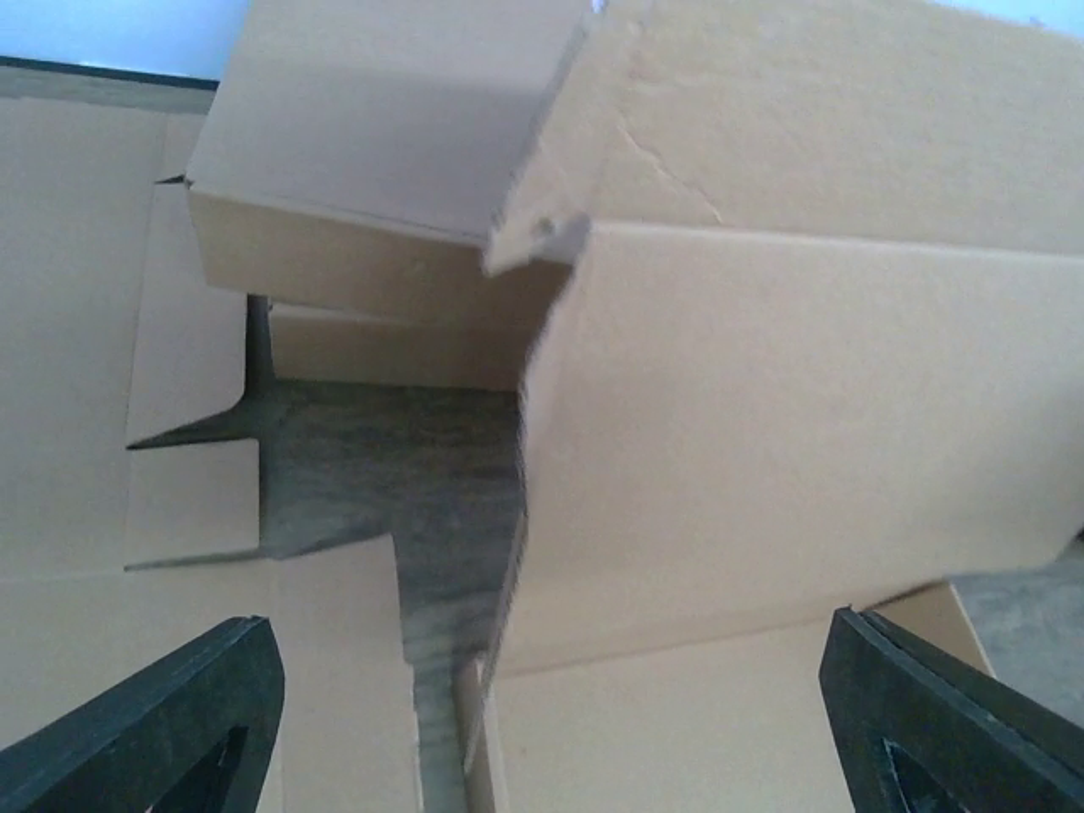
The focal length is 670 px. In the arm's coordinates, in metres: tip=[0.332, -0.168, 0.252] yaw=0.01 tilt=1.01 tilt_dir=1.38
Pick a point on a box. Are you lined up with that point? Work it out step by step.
Box: pixel (803, 388)
Going straight down, the gripper lands at: (395, 761)
Gap right in the picture ≈ 0.100 m
Gap up in the picture ≈ 0.096 m
Picture right, in the arm's axes = (cos(yaw), sin(yaw)) = (cos(0.01), sin(0.01)) = (1.000, 0.010)
Picture up, in the arm's axes = (-sin(yaw), cos(yaw)) = (-0.010, 1.000)
Move = gap right × picture right + gap up × picture up = 0.100 × (1.000, 0.010) + 0.096 × (-0.010, 1.000) = (0.099, 0.097) m
Target = tip + move = (0.332, -0.168) + (0.099, 0.097) = (0.431, -0.071) m
Distance to move = √(0.099² + 0.097²) = 0.139 m
Lined up (within 0.02 m)? 0.139 ≥ 0.02, so no
